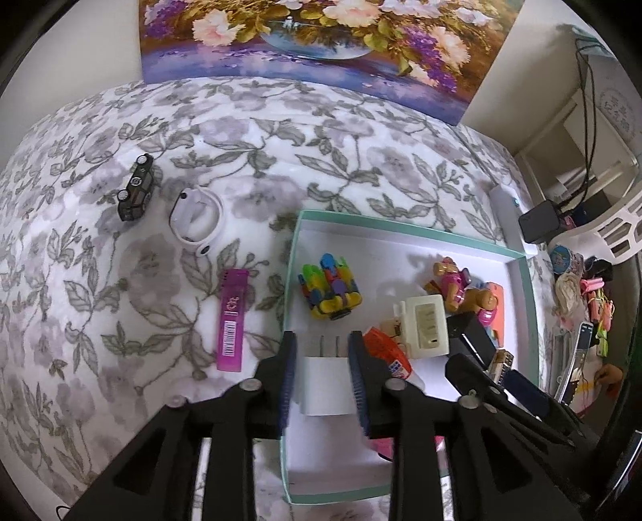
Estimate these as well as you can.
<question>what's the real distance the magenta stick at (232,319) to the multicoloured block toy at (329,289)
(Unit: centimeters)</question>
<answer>7.6 cm.</answer>
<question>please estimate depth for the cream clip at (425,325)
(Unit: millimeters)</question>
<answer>184 mm.</answer>
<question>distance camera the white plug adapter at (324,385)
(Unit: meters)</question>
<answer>0.154 m.</answer>
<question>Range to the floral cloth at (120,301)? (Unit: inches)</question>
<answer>6.6 in.</answer>
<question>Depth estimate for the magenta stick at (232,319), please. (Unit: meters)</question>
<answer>0.175 m.</answer>
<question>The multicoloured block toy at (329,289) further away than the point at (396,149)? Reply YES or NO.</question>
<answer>NO.</answer>
